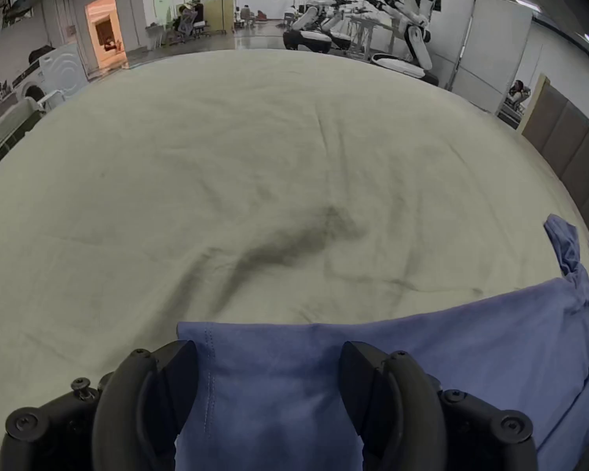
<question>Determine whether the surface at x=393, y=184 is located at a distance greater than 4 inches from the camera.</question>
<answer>Yes.</answer>
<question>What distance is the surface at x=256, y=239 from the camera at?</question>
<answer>4.9 inches.</answer>
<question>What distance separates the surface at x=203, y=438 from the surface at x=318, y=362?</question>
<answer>2.6 inches.</answer>
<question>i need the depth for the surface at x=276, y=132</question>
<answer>8.0 inches.</answer>
